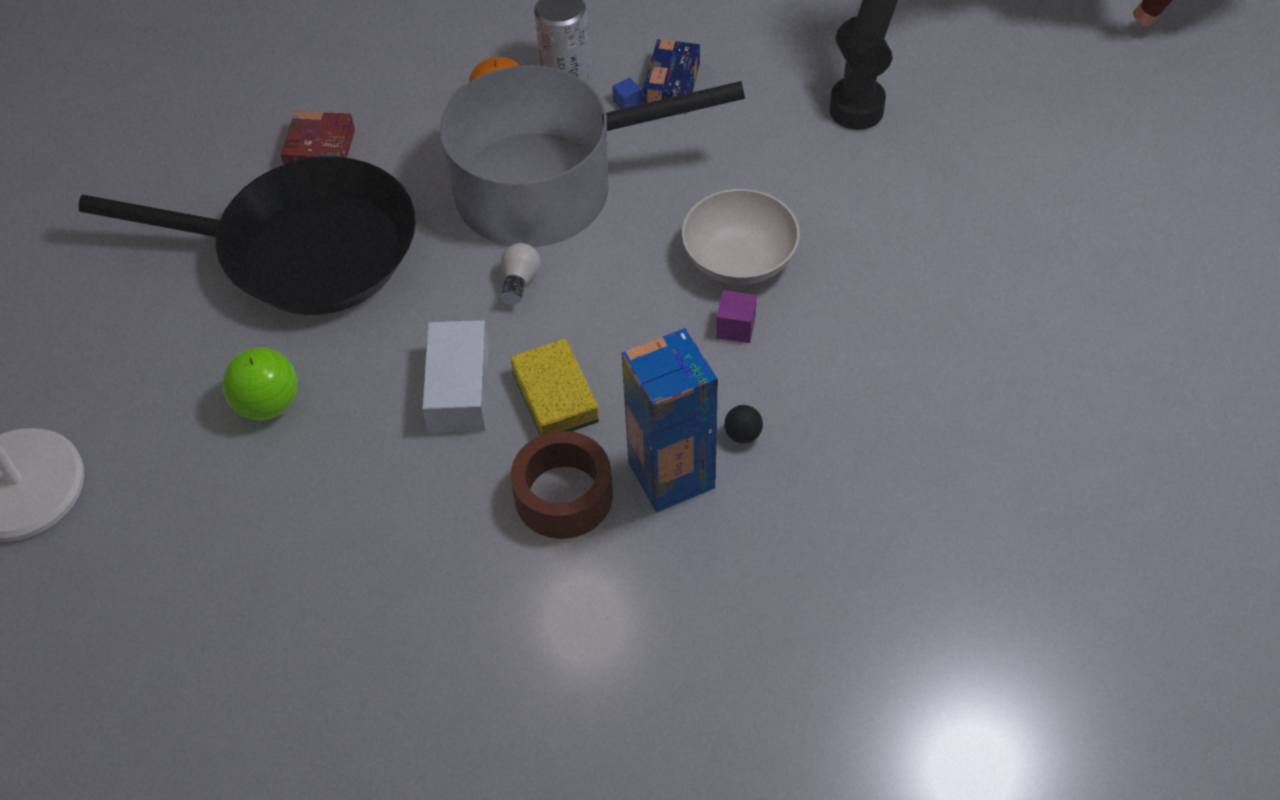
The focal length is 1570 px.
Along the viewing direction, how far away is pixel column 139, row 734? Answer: About 1.55m.
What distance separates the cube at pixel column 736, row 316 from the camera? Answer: Roughly 1.79m from the viewpoint.
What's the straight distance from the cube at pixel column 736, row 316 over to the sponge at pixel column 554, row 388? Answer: It's about 0.23m.
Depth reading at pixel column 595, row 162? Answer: The camera is 1.86m from pixel column 595, row 162.
